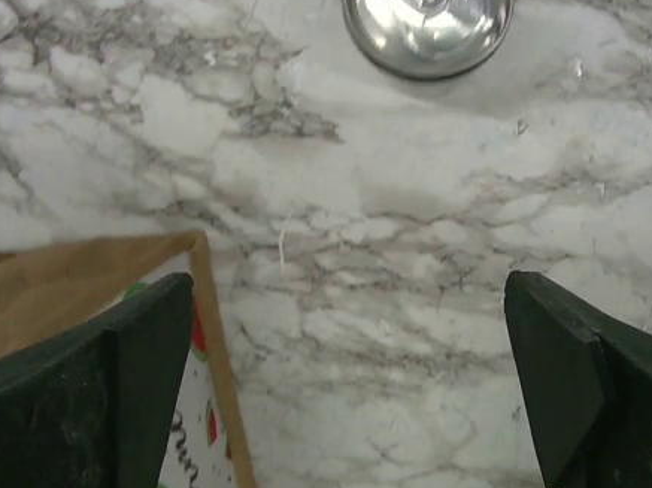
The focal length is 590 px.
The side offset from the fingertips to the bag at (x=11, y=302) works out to 0.169m left.
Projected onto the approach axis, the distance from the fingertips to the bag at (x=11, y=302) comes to 0.066m.
